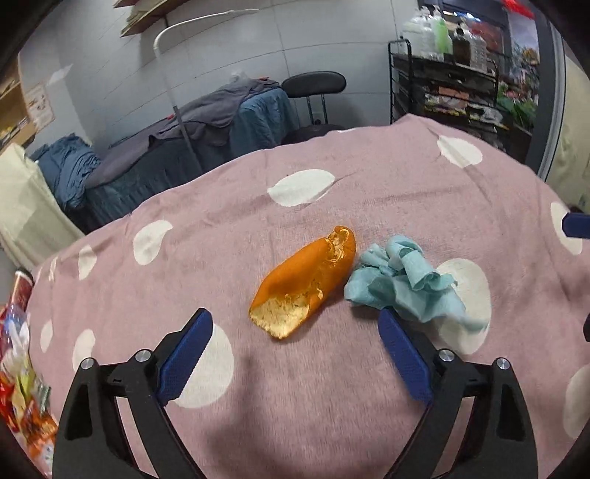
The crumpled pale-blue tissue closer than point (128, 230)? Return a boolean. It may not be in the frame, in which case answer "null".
true
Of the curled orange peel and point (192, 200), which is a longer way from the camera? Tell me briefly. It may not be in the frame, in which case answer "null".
I think point (192, 200).
